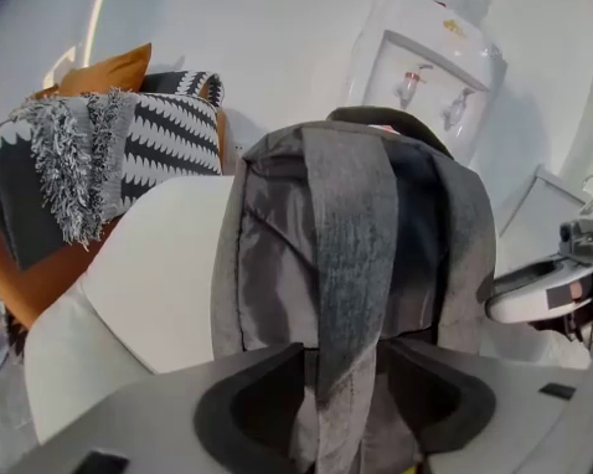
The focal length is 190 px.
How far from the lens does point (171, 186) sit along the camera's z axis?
21.6 cm

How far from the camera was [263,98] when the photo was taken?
0.520 meters

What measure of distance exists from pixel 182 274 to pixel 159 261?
0.096 feet

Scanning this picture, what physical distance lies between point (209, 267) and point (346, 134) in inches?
7.29

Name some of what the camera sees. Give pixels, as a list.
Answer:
- grey shoulder strap (349, 273)

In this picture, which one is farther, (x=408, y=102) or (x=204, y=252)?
(x=408, y=102)

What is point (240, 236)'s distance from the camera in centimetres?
14.8

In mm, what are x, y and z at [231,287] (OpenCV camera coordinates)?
(-50, 37, 138)

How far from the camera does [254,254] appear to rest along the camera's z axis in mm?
138

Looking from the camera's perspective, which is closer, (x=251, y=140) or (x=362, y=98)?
(x=362, y=98)

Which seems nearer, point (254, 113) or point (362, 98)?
point (362, 98)

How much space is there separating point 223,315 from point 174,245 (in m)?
0.105

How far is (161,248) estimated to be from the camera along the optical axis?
0.602 feet

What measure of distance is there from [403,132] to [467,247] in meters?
0.142

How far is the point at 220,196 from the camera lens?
0.225 m

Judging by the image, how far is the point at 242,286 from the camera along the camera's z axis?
5.26 inches

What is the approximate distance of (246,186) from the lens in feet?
0.487

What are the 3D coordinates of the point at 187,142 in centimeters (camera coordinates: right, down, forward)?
(-23.2, -19.9, 36.0)
